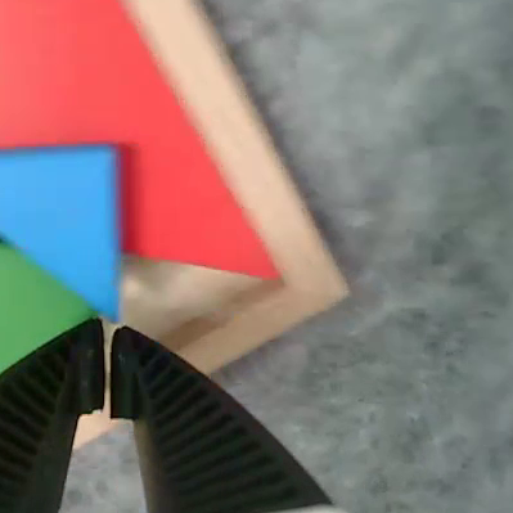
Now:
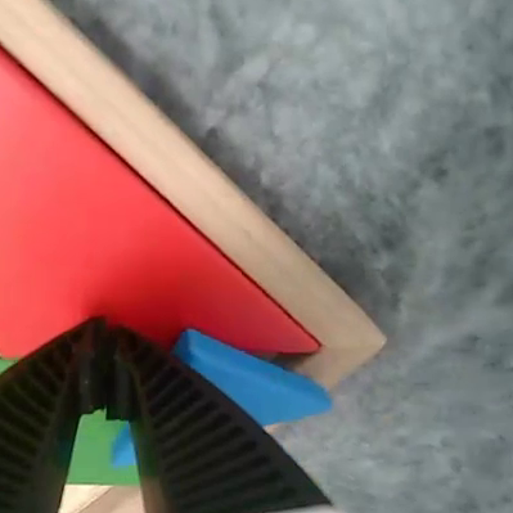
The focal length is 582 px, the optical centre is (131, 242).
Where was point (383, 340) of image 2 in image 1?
[346, 292]
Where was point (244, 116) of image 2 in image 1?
[274, 38]
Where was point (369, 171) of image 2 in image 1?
[372, 124]
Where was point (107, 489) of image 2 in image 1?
hidden
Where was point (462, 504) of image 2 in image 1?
[373, 482]
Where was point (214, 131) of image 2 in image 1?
[238, 47]
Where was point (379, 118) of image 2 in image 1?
[394, 73]
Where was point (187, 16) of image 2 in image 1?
out of view
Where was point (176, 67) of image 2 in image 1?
out of view
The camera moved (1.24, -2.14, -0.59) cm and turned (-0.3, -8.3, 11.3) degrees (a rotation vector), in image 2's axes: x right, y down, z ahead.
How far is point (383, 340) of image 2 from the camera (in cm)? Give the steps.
In image 1: (346, 292)
Lens distortion: small
Corrected for the turn = (346, 292) rotated by (0.3, 8.3, -11.3) degrees = (453, 238)
Parallax in y = 238 - 340 = -102 px
Pixels from centre = 238 - 242 = -4 px
Depth = (focal length * move down - pixels from centre * move ahead) / parallax = (582 * (-2.14) - (-4) * (-0.59)) / (-102) = (-1245.48 - 2.36) / (-102) = -1247.84 / (-102) = 12.2 cm
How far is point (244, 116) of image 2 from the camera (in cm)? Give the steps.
In image 1: (274, 38)
Lens distortion: small
Corrected for the turn = (274, 38) rotated by (0.3, 8.3, -11.3) degrees = (321, -8)
Parallax in y = -8 - 116 = -124 px
Pixels from centre = -8 - 242 = -250 px
Depth = (focal length * move down - pixels from centre * move ahead) / parallax = (582 * (-2.14) - (-250) * (-0.59)) / (-124) = (-1245.48 - 147.5) / (-124) = -1392.98 / (-124) = 11.2 cm
